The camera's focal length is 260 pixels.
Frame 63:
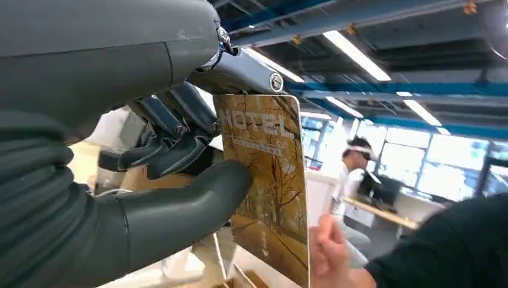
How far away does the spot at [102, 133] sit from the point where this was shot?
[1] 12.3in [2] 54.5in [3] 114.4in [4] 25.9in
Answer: [2] 54.5in
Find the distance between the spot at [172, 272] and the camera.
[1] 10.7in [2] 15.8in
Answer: [2] 15.8in
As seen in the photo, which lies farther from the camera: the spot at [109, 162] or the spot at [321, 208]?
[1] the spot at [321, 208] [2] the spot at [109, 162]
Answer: [2] the spot at [109, 162]
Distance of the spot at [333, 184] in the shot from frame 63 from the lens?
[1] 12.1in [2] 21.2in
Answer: [2] 21.2in
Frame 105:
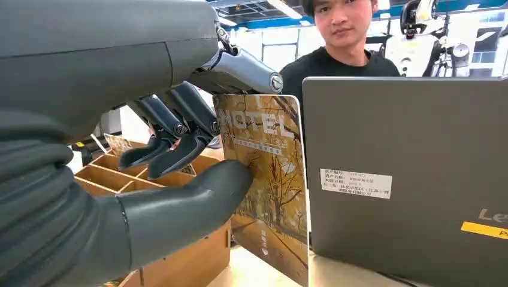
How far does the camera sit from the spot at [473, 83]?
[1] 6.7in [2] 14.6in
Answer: [1] 6.7in
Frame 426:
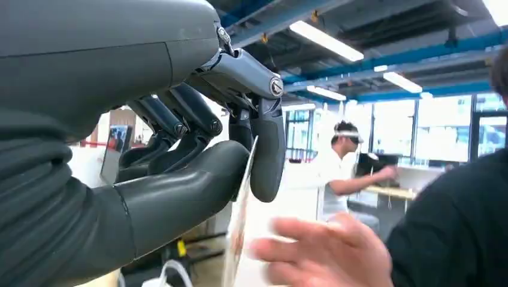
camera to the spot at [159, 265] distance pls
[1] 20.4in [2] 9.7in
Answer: [1] 20.4in
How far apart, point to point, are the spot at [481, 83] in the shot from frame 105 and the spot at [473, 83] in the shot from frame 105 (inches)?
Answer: 0.2in
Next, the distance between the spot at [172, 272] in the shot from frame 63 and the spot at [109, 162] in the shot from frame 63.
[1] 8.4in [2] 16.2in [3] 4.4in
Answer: [2] 16.2in
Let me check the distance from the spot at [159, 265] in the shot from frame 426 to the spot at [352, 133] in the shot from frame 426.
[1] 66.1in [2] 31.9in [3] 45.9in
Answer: [1] 66.1in
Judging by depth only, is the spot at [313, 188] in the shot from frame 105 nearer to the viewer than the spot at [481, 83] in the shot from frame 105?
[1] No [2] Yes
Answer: [1] No
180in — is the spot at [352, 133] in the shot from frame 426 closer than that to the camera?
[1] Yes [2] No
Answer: [1] Yes
